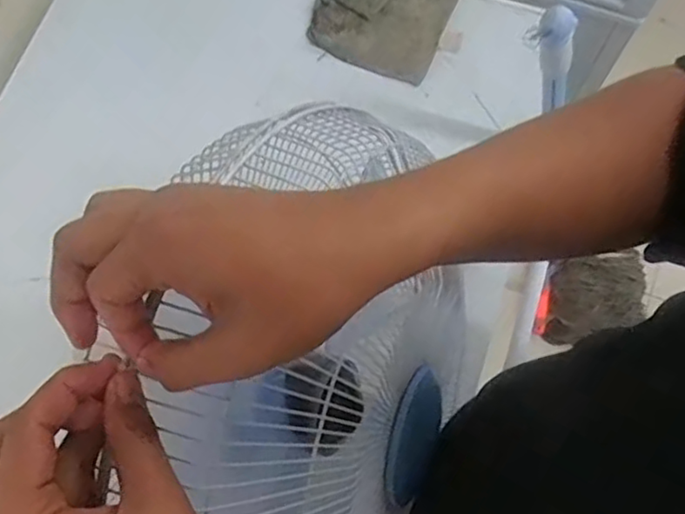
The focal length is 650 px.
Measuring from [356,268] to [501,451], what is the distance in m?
0.307

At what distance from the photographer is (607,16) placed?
3.121ft

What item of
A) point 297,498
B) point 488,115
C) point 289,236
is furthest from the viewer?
point 488,115

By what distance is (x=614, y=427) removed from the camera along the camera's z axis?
468 millimetres

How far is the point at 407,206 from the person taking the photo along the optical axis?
0.916ft

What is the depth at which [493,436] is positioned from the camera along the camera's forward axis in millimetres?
503

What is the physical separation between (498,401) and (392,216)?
0.280 meters

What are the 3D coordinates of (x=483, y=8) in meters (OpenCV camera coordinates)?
(0.181, -0.319, 0.859)

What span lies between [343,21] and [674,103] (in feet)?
1.819

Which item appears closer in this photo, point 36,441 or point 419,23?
point 36,441

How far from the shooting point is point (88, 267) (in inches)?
11.19

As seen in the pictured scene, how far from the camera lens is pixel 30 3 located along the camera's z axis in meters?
0.922

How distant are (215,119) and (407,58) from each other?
26.1cm

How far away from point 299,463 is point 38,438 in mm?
252

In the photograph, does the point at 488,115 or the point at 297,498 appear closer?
the point at 297,498

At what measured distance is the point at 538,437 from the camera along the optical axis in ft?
1.611

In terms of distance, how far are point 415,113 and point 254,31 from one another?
23.7cm

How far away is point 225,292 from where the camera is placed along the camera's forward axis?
0.817 feet

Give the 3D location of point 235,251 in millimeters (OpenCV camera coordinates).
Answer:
(-40, -2, 245)

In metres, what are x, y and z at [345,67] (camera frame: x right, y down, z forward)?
(0.004, -0.238, 0.832)

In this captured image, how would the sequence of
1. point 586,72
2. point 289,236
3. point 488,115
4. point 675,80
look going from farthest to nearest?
point 586,72, point 488,115, point 675,80, point 289,236

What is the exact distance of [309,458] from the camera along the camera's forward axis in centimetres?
47.2

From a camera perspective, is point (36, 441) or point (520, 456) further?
point (520, 456)
